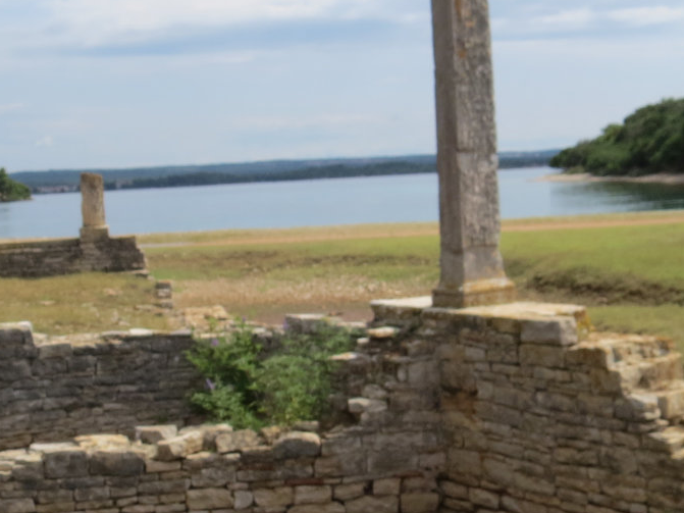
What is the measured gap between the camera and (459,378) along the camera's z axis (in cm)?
915

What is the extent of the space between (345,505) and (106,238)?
16713 mm

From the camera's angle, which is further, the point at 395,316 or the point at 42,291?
the point at 42,291

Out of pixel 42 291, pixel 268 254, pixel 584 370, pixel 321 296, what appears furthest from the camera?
pixel 268 254

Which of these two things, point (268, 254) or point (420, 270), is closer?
point (420, 270)

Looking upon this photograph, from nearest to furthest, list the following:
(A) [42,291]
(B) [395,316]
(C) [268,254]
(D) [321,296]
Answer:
(B) [395,316] → (A) [42,291] → (D) [321,296] → (C) [268,254]

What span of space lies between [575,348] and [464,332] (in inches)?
45.5

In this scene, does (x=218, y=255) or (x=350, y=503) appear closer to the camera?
(x=350, y=503)

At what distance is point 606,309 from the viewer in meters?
17.3

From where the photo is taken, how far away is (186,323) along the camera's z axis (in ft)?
51.2

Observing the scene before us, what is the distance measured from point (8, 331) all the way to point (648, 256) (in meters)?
15.1

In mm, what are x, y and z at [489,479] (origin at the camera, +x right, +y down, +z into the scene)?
(1225, 1866, 8986)

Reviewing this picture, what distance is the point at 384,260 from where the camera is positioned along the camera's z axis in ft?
99.6

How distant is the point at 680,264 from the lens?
20.9 metres

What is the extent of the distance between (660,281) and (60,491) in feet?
43.5

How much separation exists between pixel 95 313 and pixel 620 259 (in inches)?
453

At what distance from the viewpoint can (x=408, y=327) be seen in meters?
9.56

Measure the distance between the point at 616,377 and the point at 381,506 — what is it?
8.16 ft

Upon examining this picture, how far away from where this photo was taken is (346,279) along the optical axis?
2867cm

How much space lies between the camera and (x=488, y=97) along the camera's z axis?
9.59 meters

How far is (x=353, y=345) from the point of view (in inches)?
406

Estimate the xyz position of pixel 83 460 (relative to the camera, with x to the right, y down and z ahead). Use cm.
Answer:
(-217, 171, 876)

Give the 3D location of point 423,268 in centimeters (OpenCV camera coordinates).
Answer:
(214, 33, 2835)
